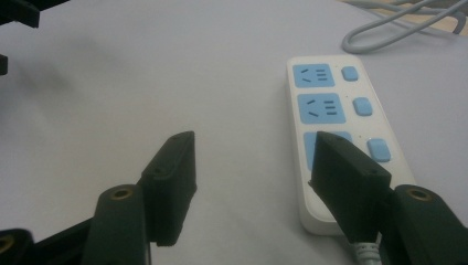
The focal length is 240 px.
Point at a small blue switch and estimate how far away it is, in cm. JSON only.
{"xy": [378, 146], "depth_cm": 16.6}
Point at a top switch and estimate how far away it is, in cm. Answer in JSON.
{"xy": [348, 71], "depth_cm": 21.8}
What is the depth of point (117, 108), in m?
0.261
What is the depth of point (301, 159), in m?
0.169
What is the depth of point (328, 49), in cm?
29.2
